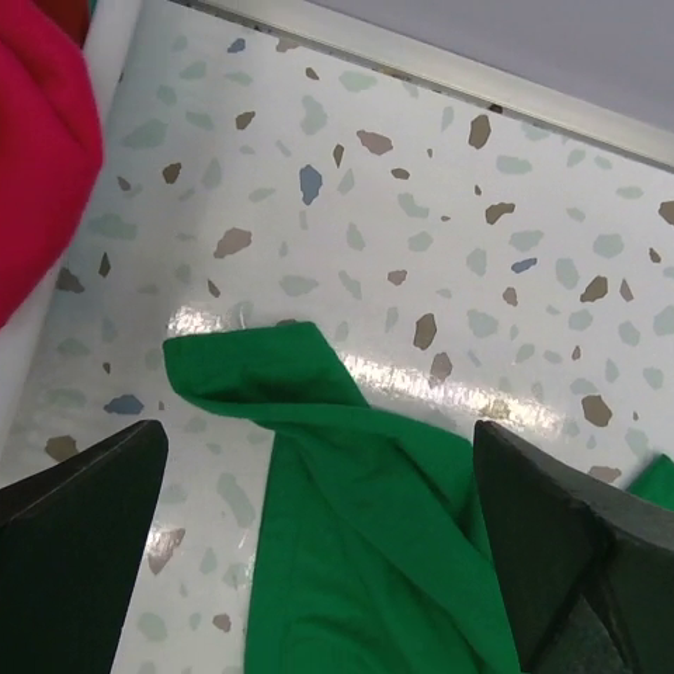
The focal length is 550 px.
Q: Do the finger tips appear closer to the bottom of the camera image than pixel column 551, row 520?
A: No.
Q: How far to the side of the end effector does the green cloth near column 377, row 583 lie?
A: Roughly 2.4 cm to the right for the green cloth near column 377, row 583.
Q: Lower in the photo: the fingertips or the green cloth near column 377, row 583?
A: In the photo, the green cloth near column 377, row 583 appears lower than the fingertips.
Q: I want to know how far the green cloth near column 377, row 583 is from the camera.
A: About 28.5 cm from the camera.
